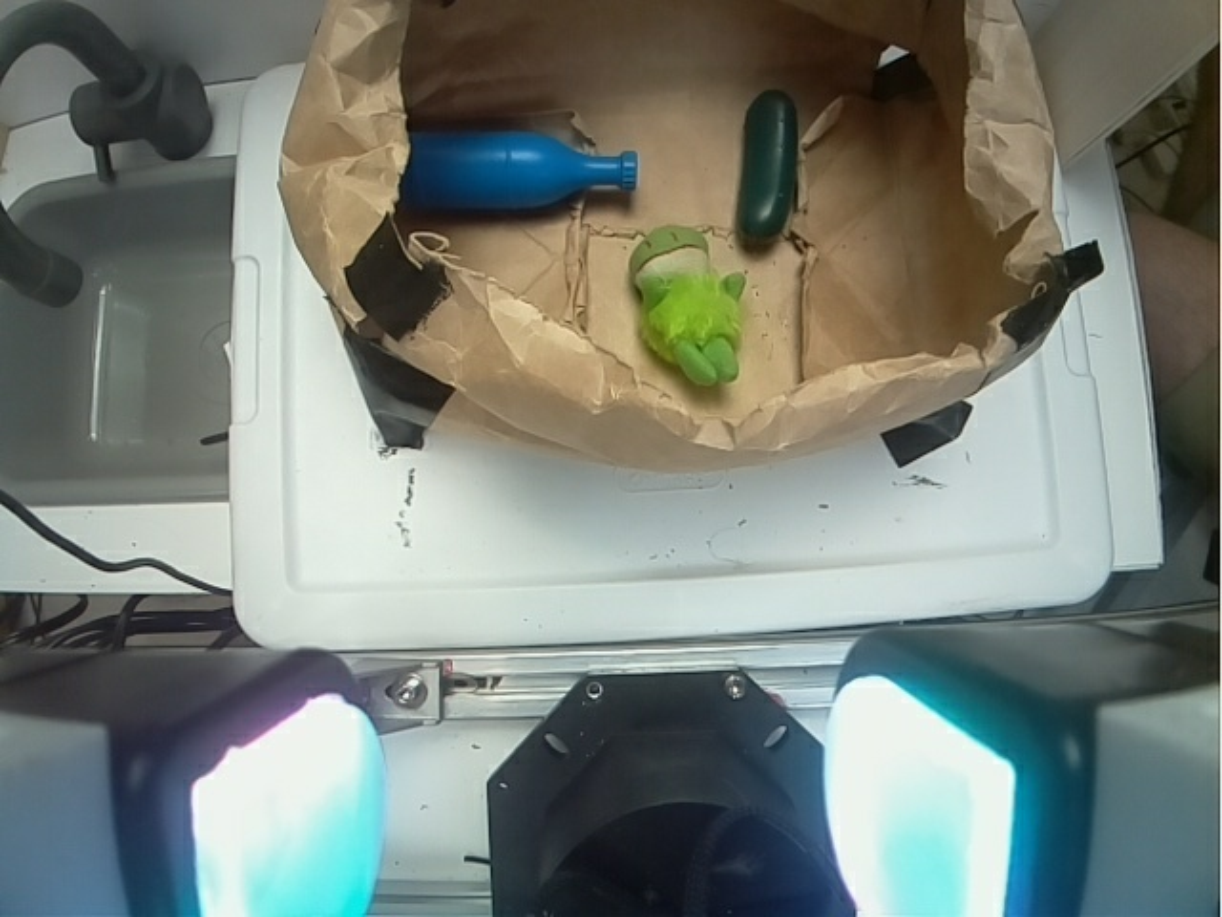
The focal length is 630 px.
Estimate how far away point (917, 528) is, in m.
0.284
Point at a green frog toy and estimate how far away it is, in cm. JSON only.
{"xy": [694, 314], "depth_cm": 26.7}
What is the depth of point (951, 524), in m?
0.284
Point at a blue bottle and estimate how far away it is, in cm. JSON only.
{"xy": [455, 170], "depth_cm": 27.8}
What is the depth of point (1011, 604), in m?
0.279
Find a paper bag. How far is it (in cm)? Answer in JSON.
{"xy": [909, 285], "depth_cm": 29.4}
